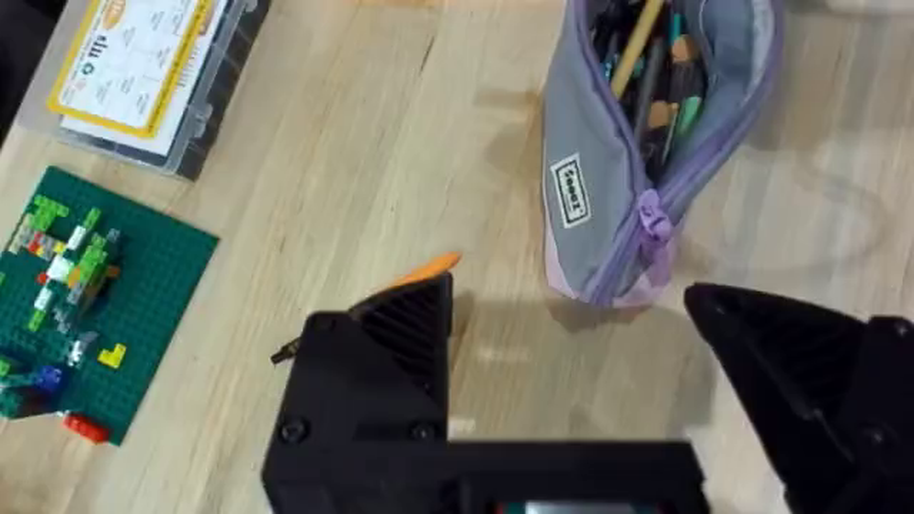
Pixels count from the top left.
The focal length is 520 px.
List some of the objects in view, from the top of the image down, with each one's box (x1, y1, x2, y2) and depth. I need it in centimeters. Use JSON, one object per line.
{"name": "gray pencil case", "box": [543, 0, 783, 307], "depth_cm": 27.5}
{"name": "yellow pencil", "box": [611, 0, 664, 99], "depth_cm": 32.7}
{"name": "clear plastic box", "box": [17, 0, 270, 180], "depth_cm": 38.9}
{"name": "green lego baseplate", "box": [0, 167, 219, 444], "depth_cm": 38.4}
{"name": "yellow pencil", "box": [388, 251, 461, 288], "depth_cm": 35.3}
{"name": "yellow lego brick", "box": [97, 344, 127, 370], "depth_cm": 37.5}
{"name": "red lego brick", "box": [64, 414, 109, 444], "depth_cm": 36.1}

